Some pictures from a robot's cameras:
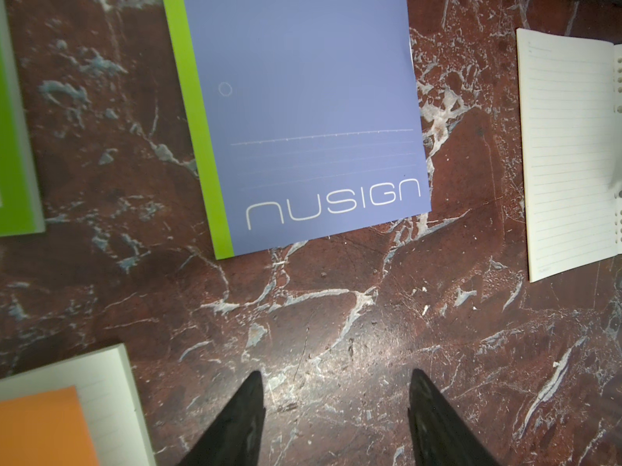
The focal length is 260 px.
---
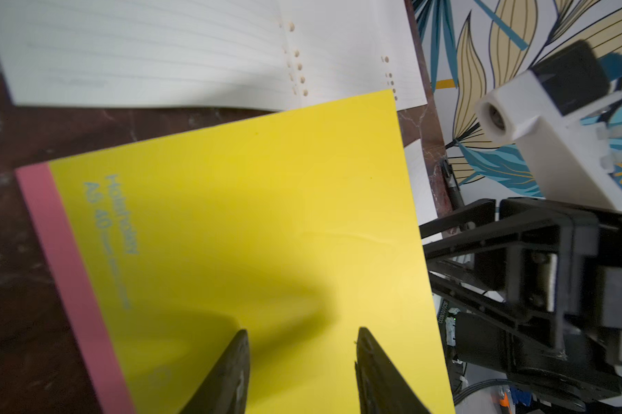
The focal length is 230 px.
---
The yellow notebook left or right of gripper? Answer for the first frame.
left
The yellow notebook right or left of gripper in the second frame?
left
